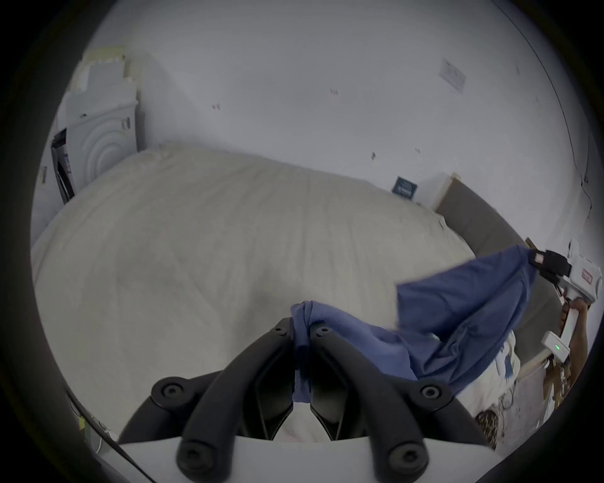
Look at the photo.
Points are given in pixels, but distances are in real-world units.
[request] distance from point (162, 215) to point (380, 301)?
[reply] 609 mm
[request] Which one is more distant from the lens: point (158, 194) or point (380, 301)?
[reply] point (158, 194)
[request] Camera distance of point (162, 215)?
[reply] 392 mm
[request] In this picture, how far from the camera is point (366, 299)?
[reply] 376 mm
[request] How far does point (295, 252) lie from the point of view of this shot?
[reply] 425 mm
